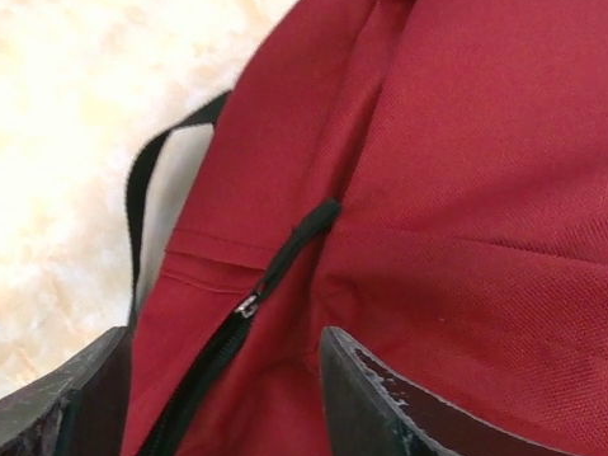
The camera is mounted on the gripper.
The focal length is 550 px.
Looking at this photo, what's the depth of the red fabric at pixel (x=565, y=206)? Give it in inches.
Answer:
6.7 in
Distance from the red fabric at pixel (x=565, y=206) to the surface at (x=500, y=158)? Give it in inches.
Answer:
1.0 in
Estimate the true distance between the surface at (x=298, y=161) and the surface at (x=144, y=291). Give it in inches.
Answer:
4.0 in
